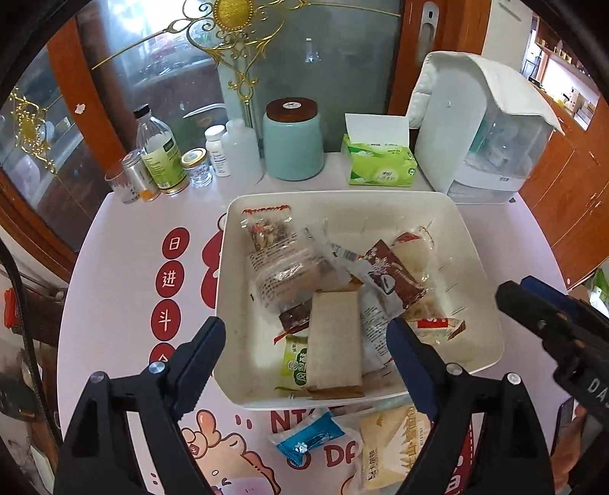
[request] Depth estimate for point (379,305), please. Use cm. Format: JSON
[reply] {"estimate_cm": 24.5}
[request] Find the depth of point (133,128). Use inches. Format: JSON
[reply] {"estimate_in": 13.7}
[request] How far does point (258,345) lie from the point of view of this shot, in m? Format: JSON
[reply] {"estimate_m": 0.276}
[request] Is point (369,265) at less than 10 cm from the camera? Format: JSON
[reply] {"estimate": false}
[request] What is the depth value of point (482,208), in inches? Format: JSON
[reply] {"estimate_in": 15.5}
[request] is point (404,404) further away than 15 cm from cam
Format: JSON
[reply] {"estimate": true}
